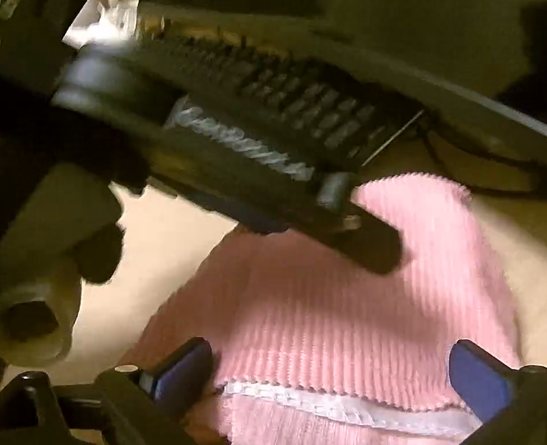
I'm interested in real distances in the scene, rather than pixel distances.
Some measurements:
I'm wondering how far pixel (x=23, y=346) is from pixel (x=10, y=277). 2.5 centimetres.
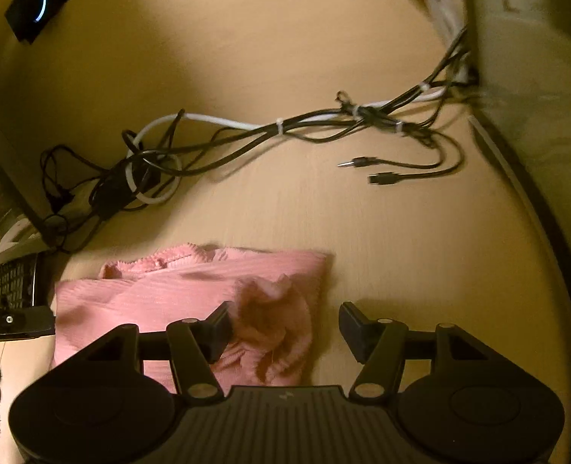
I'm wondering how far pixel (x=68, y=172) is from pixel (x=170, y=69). 29.3 centimetres.
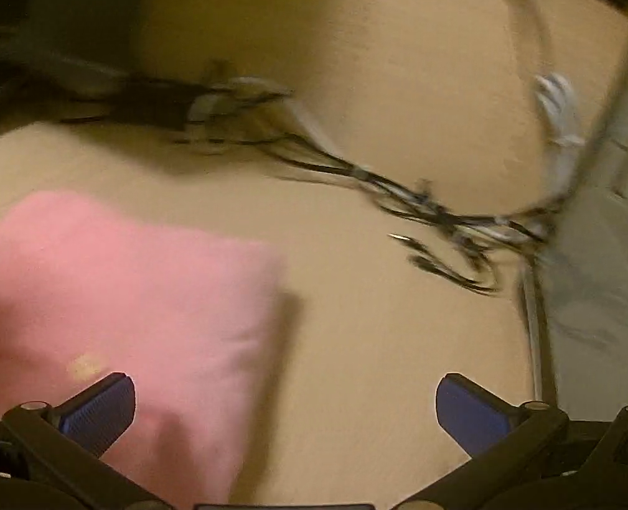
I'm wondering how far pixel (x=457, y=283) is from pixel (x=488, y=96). 19.5 centimetres.
